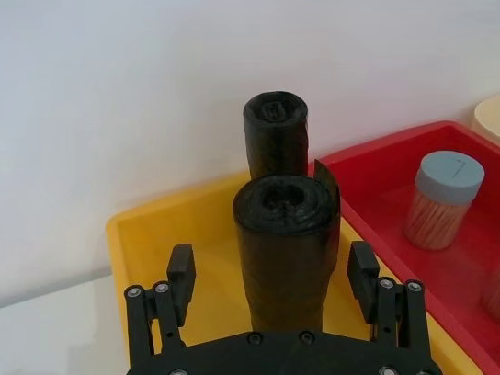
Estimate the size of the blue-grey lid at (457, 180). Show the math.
True size ~ 4.7 cm
Edge pixels: (420, 168), (478, 187)
Apparent size = sqrt((478 - 420)**2 + (187 - 168)**2) = 61 px
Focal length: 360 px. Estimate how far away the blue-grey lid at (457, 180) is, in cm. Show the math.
Depth = focal length * true size / apparent size = 360 * 4.7 / 61 = 27.7 cm
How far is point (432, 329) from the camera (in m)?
0.21
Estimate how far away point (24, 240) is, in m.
0.29
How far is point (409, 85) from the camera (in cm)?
35.5
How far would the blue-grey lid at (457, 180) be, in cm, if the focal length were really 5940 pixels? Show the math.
Depth = focal length * true size / apparent size = 5940 * 4.7 / 61 = 457.7 cm
